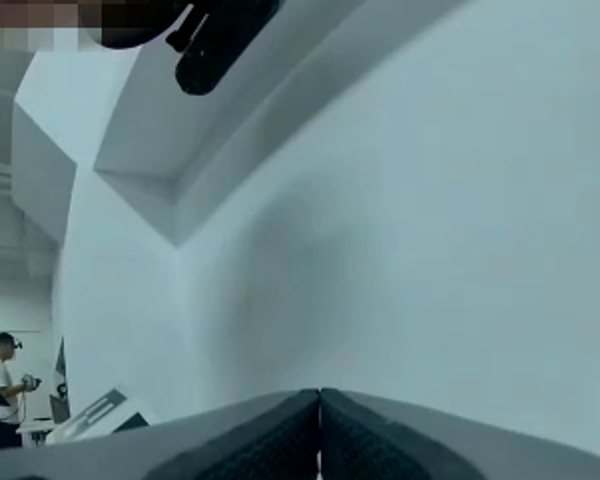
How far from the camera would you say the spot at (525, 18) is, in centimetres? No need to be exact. roughly 16 centimetres
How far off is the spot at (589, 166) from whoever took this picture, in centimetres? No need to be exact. roughly 14 centimetres
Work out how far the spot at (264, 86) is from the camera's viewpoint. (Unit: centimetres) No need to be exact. roughly 39 centimetres
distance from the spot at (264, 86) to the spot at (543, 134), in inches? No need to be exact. roughly 13 inches
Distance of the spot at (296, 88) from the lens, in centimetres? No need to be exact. roughly 34 centimetres
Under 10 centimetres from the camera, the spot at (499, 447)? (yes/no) yes
